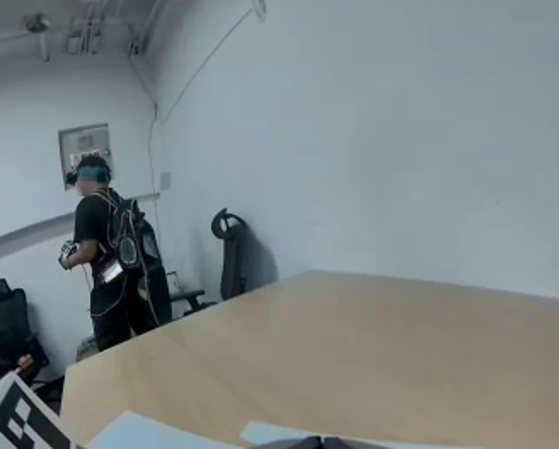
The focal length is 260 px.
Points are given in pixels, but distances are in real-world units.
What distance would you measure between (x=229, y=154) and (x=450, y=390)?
5.385 ft

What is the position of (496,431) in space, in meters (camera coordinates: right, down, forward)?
(0.264, 0.235, 0.174)

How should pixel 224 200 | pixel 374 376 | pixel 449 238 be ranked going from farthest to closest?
pixel 224 200
pixel 449 238
pixel 374 376

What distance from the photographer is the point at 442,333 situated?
0.432 meters

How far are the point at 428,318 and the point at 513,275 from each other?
1.091 feet

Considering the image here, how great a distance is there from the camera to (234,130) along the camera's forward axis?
1.584m

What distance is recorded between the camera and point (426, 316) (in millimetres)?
520

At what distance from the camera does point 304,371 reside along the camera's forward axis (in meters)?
0.408

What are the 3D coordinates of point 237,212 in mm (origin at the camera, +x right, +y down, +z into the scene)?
(-260, -78, 1676)

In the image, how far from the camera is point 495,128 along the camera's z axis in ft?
1.912

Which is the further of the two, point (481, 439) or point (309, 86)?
point (309, 86)

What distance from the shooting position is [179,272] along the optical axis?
292.4 centimetres

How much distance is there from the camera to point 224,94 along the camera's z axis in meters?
1.633

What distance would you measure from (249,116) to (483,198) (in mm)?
1206

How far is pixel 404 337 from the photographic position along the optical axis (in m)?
0.453

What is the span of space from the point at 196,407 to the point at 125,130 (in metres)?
2.869

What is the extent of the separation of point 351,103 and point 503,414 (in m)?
1.024

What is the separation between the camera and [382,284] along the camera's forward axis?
81.8 cm

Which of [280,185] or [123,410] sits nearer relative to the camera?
[123,410]

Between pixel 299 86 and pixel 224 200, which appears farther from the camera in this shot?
pixel 224 200

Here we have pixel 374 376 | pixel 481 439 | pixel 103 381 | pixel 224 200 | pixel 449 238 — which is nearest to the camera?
pixel 481 439

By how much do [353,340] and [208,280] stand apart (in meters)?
1.966

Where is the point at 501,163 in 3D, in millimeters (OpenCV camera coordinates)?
(588, -214, 576)
